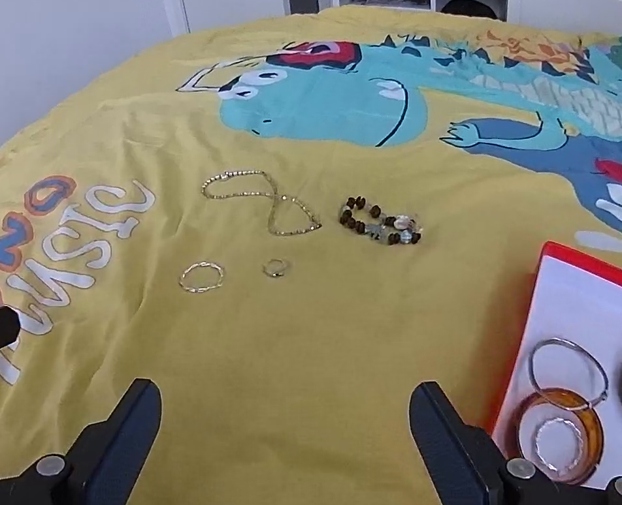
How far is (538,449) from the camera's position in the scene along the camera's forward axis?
20.7cm

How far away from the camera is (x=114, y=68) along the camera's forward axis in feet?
3.301

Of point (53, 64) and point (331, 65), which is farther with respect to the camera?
point (53, 64)

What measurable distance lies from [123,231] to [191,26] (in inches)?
88.37

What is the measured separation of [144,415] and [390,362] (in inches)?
8.05

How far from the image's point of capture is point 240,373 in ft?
0.892

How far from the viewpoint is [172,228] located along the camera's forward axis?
396 millimetres

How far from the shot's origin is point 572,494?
61mm

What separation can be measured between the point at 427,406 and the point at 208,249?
30.4cm

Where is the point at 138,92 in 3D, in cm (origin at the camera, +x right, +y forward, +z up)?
(-35.1, 73.6, 33.9)

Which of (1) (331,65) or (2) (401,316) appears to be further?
(1) (331,65)

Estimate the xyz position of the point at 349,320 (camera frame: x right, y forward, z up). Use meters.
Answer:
(0.030, 0.300, -0.051)

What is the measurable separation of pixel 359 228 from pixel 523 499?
31.7 cm

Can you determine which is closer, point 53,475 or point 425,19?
point 53,475

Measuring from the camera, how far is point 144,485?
20.7 centimetres

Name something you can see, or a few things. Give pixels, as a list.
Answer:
- small ring [276, 267]

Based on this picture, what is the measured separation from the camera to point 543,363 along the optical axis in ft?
0.826

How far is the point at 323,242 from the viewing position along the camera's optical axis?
1.190ft
